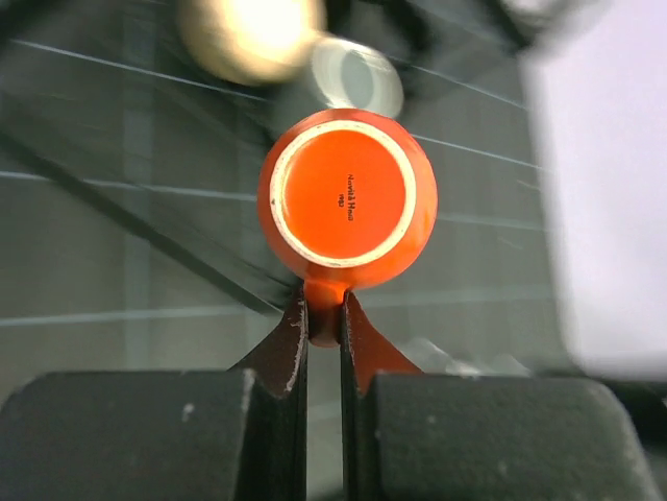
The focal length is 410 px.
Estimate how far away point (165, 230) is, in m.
0.352
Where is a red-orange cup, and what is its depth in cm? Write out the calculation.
Position in the image: (348, 192)
Edge pixels: (310, 116), (383, 281)
Span in the image = √((383 - 310)² + (281 - 116)²) = 180 px
True span ≈ 5.0 cm
Depth = focal length × true span / span in the image = 410 × 5.0 / 180 = 11.4 cm
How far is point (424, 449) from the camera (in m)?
0.031
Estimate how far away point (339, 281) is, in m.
0.116
